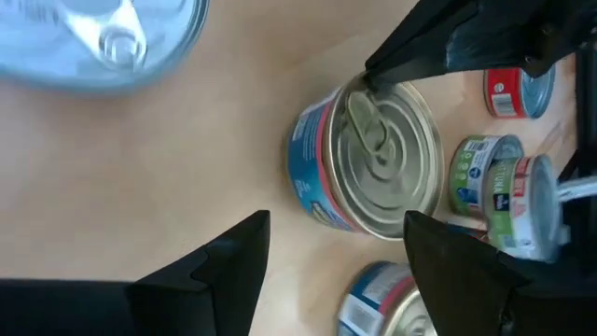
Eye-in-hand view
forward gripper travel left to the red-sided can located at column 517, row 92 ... 18.8cm
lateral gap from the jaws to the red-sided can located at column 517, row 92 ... 18.9cm right
